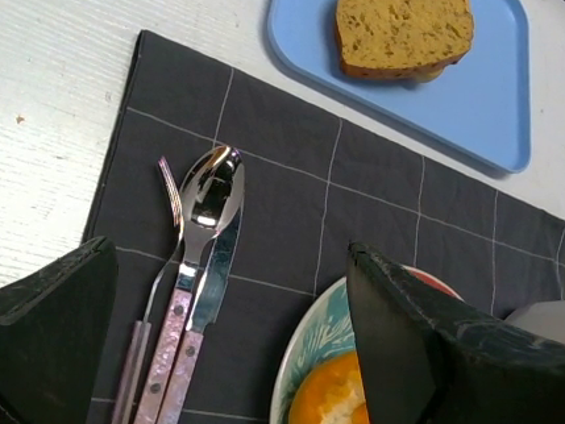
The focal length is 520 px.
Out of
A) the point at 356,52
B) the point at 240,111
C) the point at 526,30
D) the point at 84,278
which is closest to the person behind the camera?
the point at 84,278

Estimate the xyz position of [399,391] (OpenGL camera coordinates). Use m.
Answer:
(0.022, -0.034, -0.101)

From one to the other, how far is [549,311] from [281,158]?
26.1 centimetres

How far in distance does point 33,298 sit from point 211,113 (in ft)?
0.887

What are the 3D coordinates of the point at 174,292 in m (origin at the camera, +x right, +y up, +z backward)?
(-0.065, -0.049, -0.310)

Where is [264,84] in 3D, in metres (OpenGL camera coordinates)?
(-0.014, 0.094, -0.380)

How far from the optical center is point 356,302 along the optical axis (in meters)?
0.138

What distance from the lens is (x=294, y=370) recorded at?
33.2 cm

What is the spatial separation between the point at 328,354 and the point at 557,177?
0.369 metres

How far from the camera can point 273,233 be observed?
1.200 ft

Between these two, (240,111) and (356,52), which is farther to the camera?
(356,52)

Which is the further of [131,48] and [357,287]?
[131,48]

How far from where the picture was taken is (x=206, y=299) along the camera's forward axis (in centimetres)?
32.6

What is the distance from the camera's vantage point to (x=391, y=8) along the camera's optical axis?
0.419 metres

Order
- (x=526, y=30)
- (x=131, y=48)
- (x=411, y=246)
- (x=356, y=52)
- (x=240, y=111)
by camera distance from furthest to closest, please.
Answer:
(x=526, y=30), (x=411, y=246), (x=356, y=52), (x=240, y=111), (x=131, y=48)

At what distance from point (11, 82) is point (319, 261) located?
0.235 meters

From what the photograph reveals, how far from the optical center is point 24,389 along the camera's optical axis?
8.8 cm

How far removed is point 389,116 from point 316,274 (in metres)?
0.156

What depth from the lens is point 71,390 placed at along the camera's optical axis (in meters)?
0.112

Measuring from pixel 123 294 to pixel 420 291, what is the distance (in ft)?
0.763

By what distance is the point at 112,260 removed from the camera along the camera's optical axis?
143mm

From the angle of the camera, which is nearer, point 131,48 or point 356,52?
point 131,48

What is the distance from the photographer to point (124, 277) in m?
0.305
